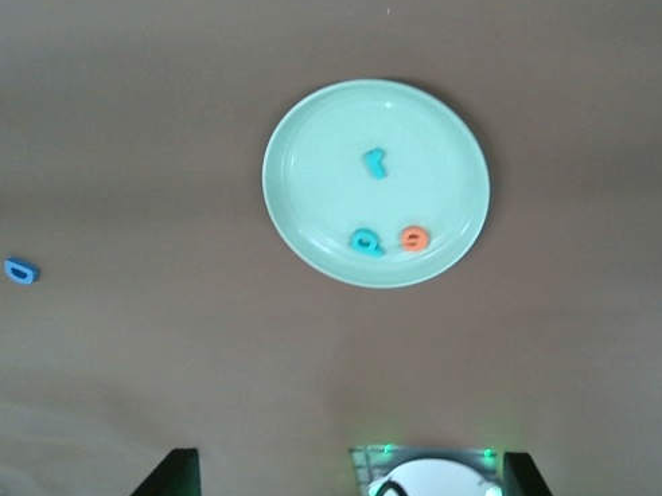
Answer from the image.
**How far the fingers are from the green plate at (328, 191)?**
348 mm

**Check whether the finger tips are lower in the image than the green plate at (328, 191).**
yes

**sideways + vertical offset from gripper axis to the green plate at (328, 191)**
left: 43 mm, up: 99 mm

